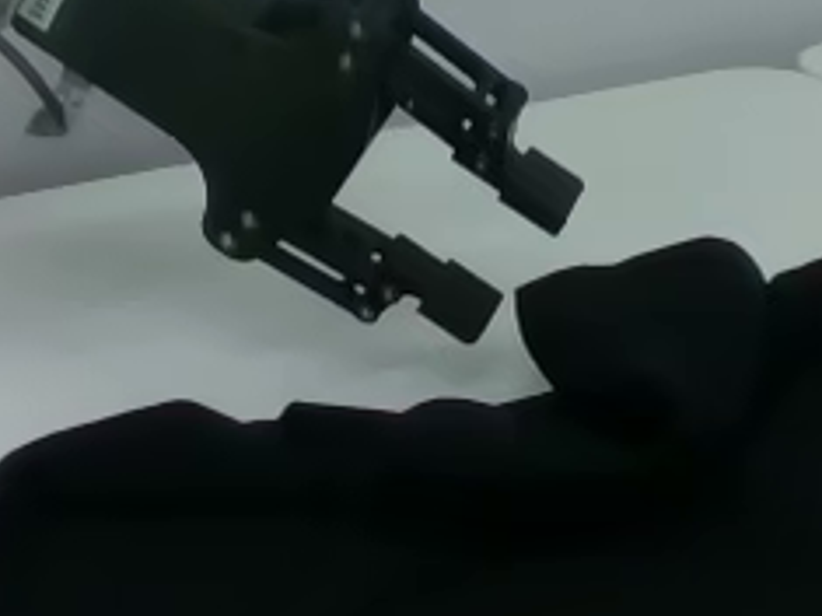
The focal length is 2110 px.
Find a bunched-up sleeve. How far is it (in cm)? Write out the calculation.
Pixel: (652, 323)
Edges: (526, 341), (760, 341)
Apparent size = 760 - 526 = 234 px
Physical size ≈ 6.1 cm
Distance = focal length · physical size / apparent size = 2110 · 6.1 / 234 = 55.0 cm
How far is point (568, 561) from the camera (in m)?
0.469
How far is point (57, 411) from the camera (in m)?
0.586
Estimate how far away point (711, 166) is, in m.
0.750
